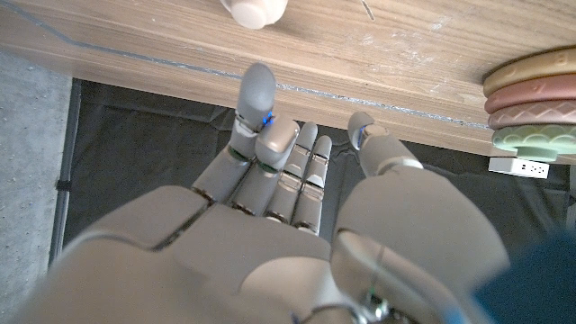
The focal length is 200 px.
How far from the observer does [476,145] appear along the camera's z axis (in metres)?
0.553

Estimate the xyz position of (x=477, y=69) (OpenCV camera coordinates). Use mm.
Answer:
(192, -95, 207)

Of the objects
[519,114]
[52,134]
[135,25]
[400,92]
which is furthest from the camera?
[52,134]

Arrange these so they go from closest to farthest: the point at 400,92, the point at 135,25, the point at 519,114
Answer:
the point at 519,114, the point at 135,25, the point at 400,92

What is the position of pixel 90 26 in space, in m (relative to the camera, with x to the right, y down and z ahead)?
(-0.248, -0.163, 0.248)

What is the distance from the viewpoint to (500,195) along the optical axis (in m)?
0.701

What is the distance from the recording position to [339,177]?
0.622m

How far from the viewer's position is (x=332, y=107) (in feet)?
1.364

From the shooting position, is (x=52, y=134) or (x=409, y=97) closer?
(x=409, y=97)

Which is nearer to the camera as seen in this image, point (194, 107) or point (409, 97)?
point (409, 97)

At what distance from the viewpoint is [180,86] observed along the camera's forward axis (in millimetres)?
446

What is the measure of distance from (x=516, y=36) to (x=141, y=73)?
53.2 centimetres

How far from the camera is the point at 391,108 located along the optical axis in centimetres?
36.6

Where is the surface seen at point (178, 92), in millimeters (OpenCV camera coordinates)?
(-275, -173, 489)

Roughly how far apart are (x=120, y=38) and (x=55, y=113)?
45.5cm

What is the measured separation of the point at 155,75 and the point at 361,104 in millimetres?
400

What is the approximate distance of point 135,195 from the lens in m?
0.557

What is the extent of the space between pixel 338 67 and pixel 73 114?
0.708 meters

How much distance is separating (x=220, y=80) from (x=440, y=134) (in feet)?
1.701

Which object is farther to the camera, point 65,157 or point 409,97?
point 65,157

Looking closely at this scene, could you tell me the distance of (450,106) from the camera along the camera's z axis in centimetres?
31.4

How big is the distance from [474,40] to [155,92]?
0.630 meters

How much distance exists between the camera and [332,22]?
0.174 metres
